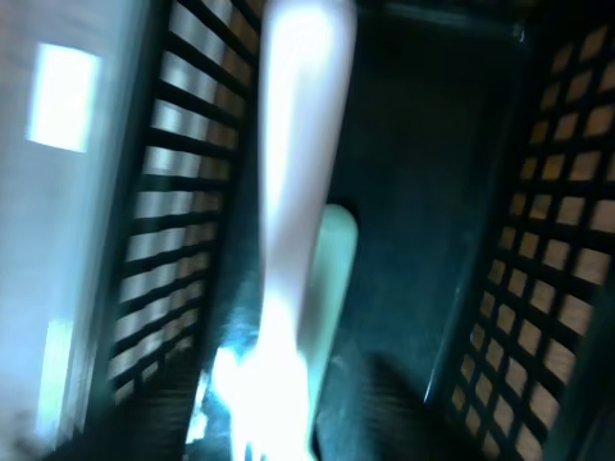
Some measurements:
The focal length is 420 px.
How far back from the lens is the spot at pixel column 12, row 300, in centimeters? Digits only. 19.7
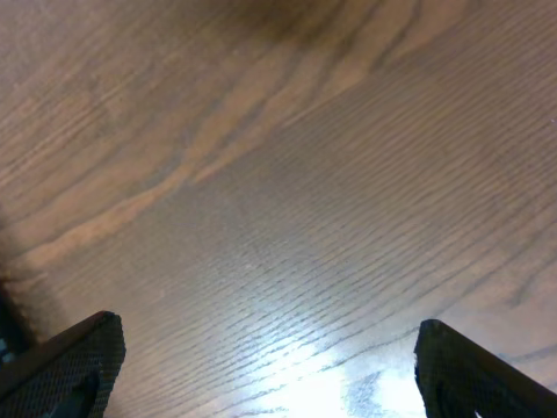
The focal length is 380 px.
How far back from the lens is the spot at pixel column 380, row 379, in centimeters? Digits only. 26.8
